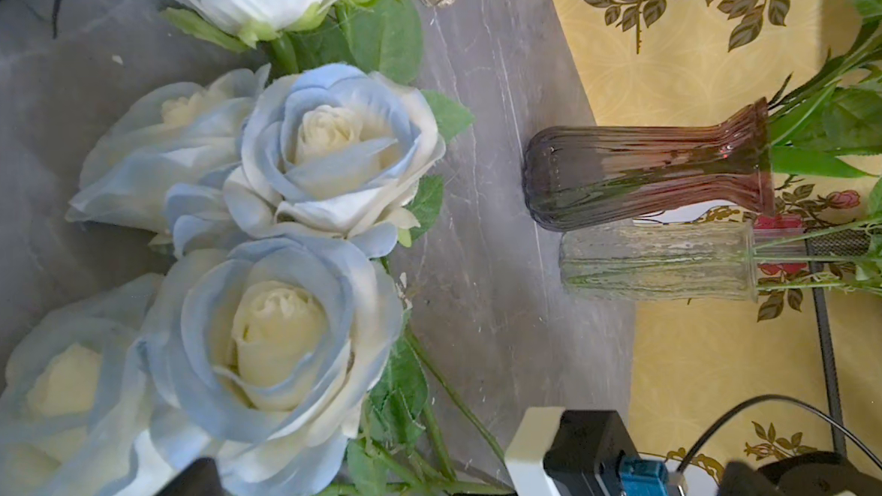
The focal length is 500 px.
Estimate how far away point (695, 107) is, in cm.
74.0
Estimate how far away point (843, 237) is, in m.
0.57
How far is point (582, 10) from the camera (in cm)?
66.6
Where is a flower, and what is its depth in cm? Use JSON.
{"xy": [274, 324], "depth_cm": 15.3}
